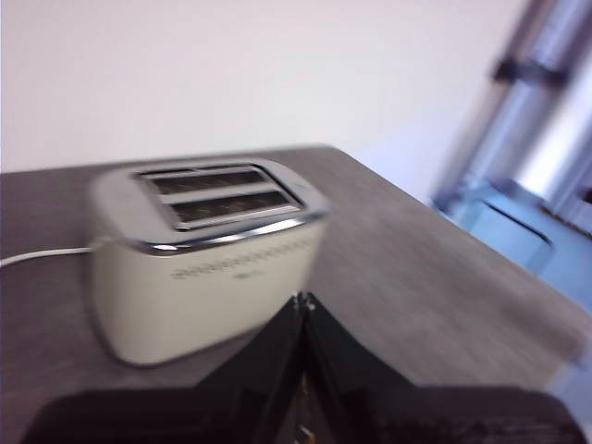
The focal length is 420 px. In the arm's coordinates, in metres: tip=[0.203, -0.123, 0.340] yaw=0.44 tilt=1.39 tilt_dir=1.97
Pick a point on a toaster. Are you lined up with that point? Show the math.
Toaster: at (206, 245)
Going straight down, the gripper lands: below the picture
Gap right in the picture ≈ -0.060 m
Gap up in the picture ≈ 0.226 m
Picture right, in the arm's axes = (cos(yaw), sin(yaw)) = (cos(0.44), sin(0.44)) = (0.905, 0.426)
Picture up, in the arm's axes = (-sin(yaw), cos(yaw)) = (-0.426, 0.905)
Move = gap right × picture right + gap up × picture up = -0.060 × (0.905, 0.426) + 0.226 × (-0.426, 0.905) = (-0.151, 0.179) m
Target = tip + move = (0.203, -0.123) + (-0.151, 0.179) = (0.052, 0.056) m
Length of the move = √((-0.151)² + 0.179²) = 0.234 m
Lined up (within 0.02 m)? 0.234 ≥ 0.02, so no
